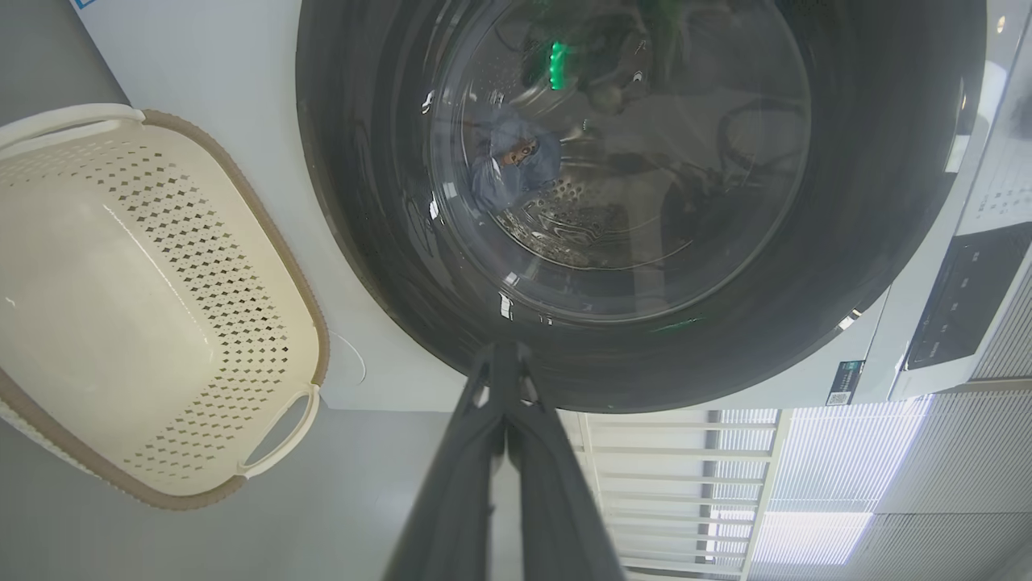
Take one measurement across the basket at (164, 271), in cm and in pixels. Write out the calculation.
Actual span ≈ 29.8 cm
Opposite edges: (164, 114), (164, 507)
Span in the image = 507 - 114 = 393 px
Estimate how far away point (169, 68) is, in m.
0.326
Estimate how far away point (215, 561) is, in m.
0.401
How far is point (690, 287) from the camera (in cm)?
34.7
